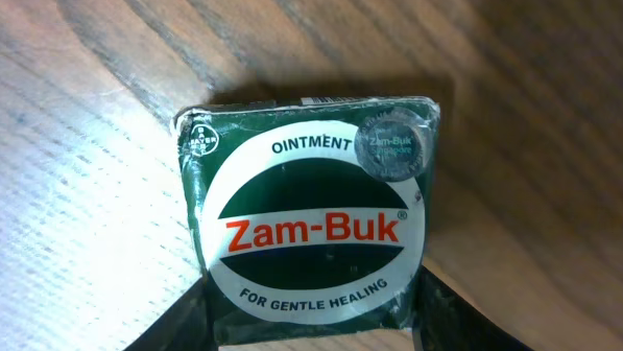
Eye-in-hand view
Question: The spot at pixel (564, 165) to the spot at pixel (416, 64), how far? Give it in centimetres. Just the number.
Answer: 5.9

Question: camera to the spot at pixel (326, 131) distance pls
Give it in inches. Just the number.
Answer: 3.1

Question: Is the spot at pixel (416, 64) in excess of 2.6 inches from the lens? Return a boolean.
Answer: true

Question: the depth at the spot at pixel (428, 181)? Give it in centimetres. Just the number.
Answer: 8.4

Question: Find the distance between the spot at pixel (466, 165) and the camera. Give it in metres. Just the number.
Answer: 0.108

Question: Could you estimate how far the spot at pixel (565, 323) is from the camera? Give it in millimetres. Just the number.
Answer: 127

